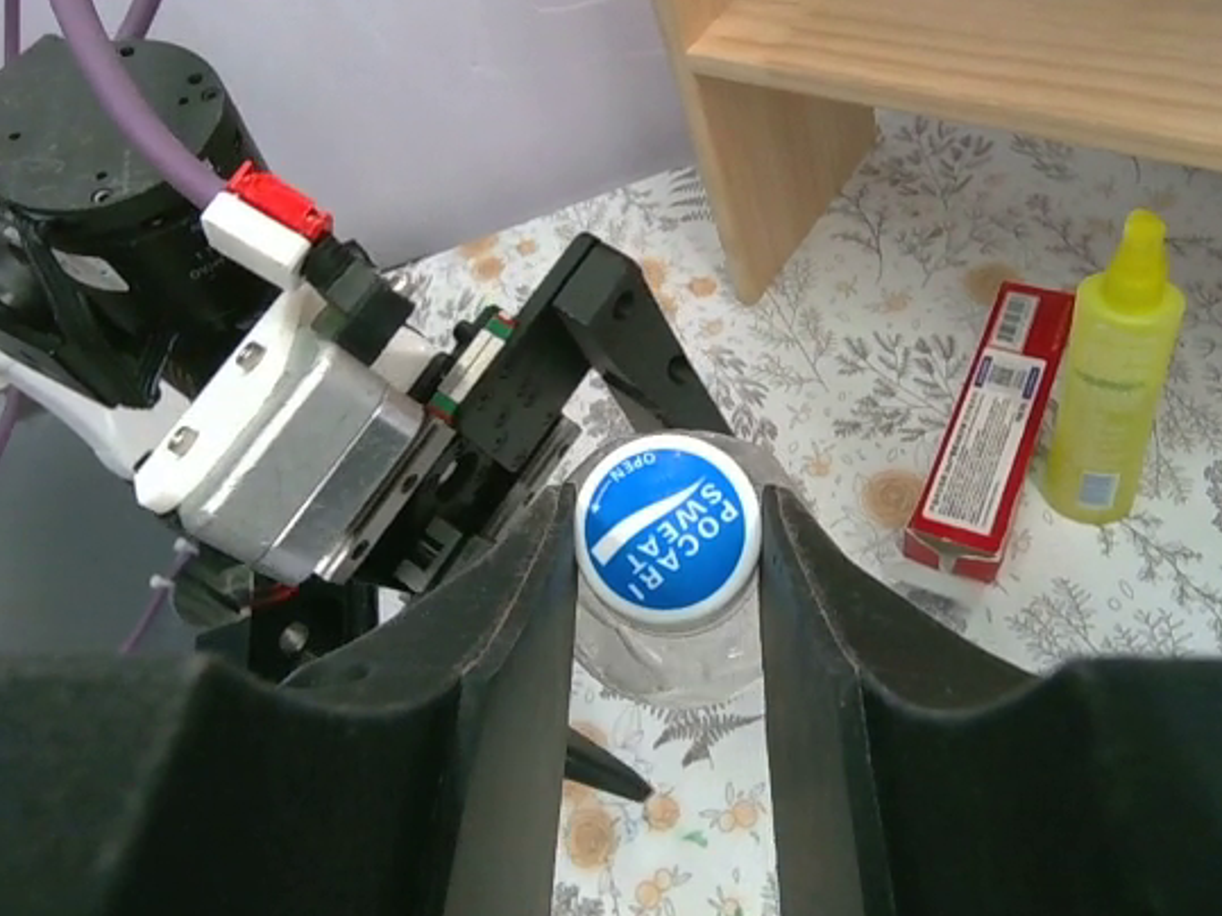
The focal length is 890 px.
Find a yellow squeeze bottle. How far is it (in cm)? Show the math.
Position in the image: (1125, 309)
Endpoints: (1068, 354), (1164, 379)
Size in pixels = √((1164 - 1068)² + (379 - 354)²) = 99 px
True size ≈ 4.3 cm
Distance = focal length · true size / size in pixels = 890 · 4.3 / 99 = 38.7 cm
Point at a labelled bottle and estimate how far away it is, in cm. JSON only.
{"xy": [667, 509], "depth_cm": 12.4}
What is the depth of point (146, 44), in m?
0.221
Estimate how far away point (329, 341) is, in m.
0.163
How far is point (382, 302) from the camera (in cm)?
16.9
